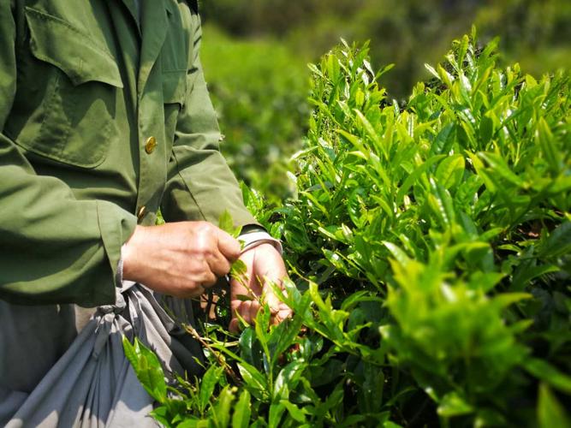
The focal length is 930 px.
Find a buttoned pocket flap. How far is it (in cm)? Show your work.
Position in the image: (70, 50)
Opposite edges: (26, 18), (122, 86)
Size in the image = √((122 − 26)² + (86 − 18)²) = 118 px
Actual size ≈ 12.6 cm
Depth = focal length × actual size / size in the image = 930 × 12.6 / 118 = 99.3 cm
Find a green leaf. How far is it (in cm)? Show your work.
Position in the image: (146, 369)
Opposite edges: (125, 336), (165, 401)
Size in the image = √((165 − 125)² + (401 − 336)²) = 76 px
Actual size ≈ 7.0 cm
Depth = focal length × actual size / size in the image = 930 × 7.0 / 76 = 85.7 cm
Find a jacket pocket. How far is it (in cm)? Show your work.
Position in the image: (73, 93)
Opposite edges: (59, 18), (83, 167)
Size in the image = √((83 − 59)² + (167 − 18)²) = 151 px
Actual size ≈ 16.3 cm
Depth = focal length × actual size / size in the image = 930 × 16.3 / 151 = 100.4 cm
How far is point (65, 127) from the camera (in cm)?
99.9
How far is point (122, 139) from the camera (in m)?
1.056
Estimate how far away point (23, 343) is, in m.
1.000
